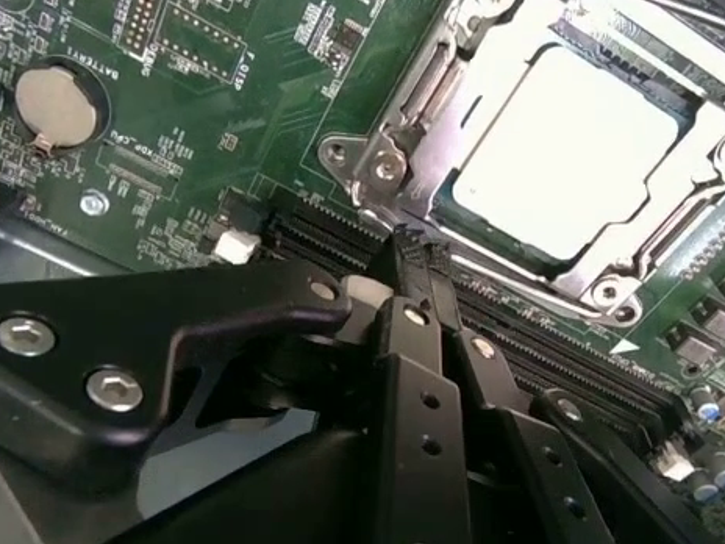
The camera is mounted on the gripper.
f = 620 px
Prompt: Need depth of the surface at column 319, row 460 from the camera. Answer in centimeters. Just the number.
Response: 8.0

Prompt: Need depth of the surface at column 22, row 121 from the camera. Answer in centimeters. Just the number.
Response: 16.0

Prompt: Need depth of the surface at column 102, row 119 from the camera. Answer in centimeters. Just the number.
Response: 15.8

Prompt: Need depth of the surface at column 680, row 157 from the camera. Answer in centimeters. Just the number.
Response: 14.7

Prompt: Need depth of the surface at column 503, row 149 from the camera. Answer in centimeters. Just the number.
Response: 14.9

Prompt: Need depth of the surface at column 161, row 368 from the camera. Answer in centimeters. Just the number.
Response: 7.5

